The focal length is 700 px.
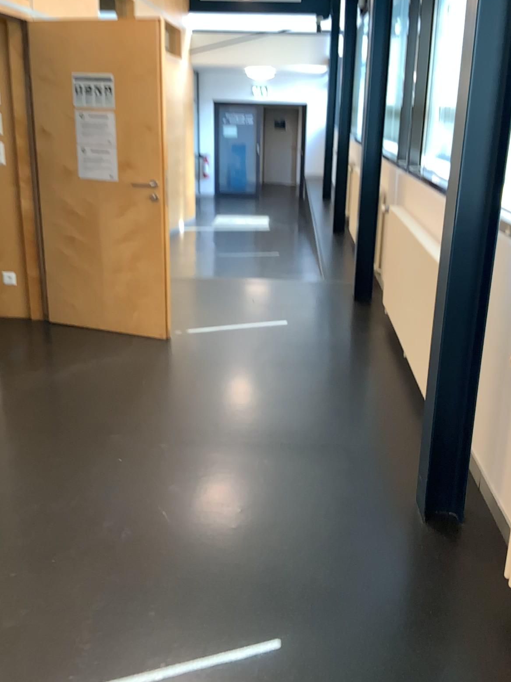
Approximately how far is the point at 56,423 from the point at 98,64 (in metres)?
2.32

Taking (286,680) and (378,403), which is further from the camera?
(378,403)

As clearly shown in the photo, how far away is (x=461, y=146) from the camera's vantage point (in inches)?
94.1

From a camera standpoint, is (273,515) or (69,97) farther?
(69,97)

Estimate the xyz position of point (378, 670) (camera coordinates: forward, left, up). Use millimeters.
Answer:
(2042, -354, -942)

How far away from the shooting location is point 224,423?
356 centimetres

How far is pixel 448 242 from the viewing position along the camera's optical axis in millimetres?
2461

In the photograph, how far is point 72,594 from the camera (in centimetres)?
232

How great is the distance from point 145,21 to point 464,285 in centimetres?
288

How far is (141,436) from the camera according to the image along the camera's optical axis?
340 cm

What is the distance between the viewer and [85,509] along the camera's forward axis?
280 cm

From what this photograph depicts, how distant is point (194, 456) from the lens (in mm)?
3234

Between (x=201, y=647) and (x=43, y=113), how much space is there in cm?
370

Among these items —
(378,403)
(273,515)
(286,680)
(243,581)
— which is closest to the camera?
(286,680)

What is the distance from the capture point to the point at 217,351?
4559 millimetres

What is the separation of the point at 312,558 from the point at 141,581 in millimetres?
602

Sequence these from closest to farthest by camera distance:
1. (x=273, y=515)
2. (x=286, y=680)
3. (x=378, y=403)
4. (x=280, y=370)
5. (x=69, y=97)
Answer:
(x=286, y=680), (x=273, y=515), (x=378, y=403), (x=280, y=370), (x=69, y=97)

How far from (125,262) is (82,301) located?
19.0 inches

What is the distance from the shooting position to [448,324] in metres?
2.54

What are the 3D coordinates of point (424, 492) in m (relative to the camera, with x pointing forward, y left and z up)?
(2.78, -0.67, -0.60)

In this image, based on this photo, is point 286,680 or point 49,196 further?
point 49,196

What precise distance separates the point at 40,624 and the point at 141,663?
14.3 inches

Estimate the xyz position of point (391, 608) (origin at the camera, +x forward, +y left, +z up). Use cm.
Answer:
(228, -44, -86)
